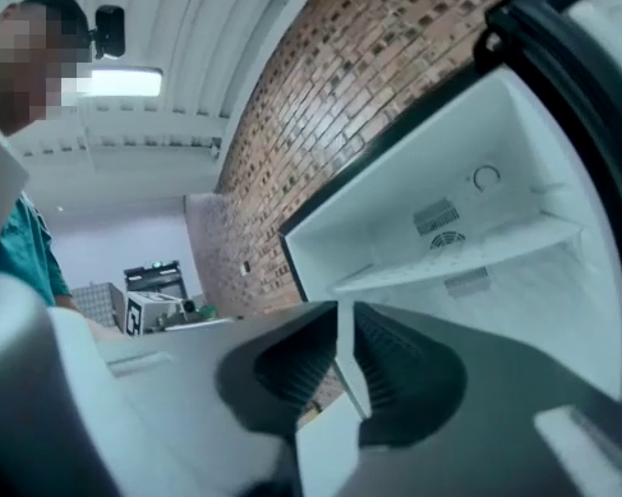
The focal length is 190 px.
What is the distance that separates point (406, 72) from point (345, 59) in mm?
283

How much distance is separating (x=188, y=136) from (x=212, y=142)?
10.96 inches

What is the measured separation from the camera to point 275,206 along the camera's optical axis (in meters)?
1.089

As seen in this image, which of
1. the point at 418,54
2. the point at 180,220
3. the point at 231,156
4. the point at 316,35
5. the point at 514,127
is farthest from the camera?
the point at 180,220

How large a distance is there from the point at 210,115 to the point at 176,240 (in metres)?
3.675

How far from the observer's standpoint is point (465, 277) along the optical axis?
29.2 cm

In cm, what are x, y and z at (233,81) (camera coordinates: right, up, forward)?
(-76.0, 142.9, 129.7)

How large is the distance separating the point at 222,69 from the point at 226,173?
0.926 meters

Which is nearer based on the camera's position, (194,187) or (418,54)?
(418,54)

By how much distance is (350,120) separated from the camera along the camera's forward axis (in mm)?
564

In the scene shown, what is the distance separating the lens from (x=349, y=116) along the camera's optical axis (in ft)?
1.843

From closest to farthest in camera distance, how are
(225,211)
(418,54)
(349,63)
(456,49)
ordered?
1. (456,49)
2. (418,54)
3. (349,63)
4. (225,211)

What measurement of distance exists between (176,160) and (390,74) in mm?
2188

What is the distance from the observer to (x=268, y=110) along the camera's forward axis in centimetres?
95.4

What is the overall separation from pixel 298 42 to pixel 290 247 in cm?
106.6

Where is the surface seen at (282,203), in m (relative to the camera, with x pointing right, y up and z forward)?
(-0.154, 0.236, 1.018)

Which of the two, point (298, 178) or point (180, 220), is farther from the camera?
point (180, 220)

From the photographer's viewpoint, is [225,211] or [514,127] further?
[225,211]

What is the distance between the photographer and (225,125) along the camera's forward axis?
170.5cm

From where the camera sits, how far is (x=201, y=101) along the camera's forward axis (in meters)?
1.390

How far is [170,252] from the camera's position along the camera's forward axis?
13.844 ft

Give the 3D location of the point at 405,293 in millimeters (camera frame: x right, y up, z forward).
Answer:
(208, -106, 402)

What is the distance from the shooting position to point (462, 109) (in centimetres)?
10.7
